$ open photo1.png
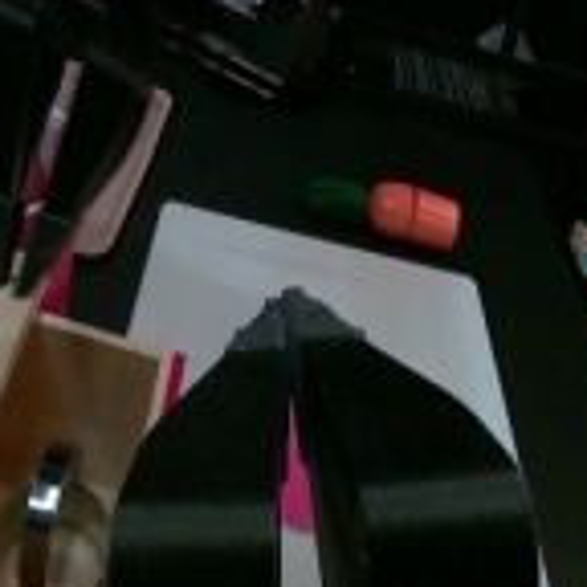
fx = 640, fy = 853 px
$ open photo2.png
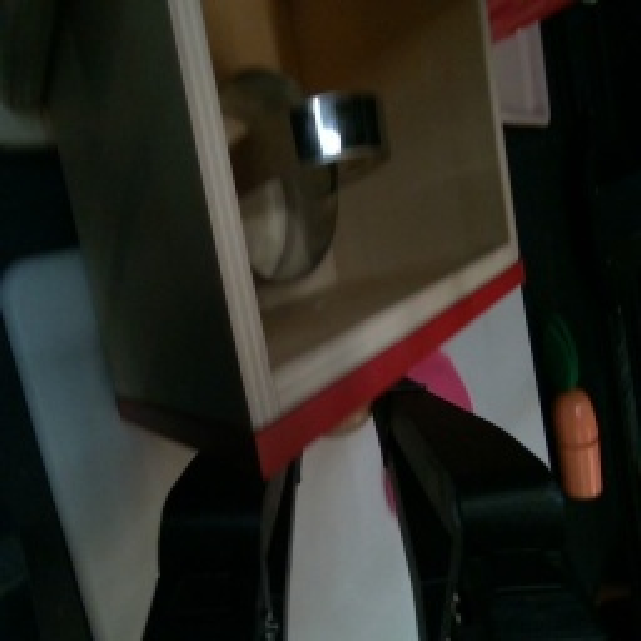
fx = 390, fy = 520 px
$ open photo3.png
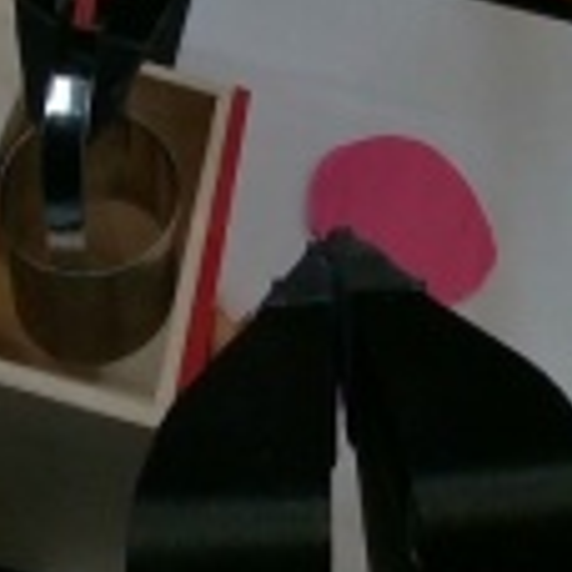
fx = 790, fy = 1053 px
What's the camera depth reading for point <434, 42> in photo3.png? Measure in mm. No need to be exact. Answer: I'd estimate 410 millimetres.
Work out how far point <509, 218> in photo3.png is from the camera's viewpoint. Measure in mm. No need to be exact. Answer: I'd estimate 355 millimetres.
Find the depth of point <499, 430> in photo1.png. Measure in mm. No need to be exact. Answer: It's about 396 millimetres away.
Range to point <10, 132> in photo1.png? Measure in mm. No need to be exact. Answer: Somewhere near 195 millimetres.
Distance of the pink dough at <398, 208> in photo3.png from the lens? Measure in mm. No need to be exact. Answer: Estimated at 341 millimetres.
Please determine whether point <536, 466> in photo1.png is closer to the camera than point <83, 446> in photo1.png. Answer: No
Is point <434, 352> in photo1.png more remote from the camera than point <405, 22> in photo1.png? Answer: No
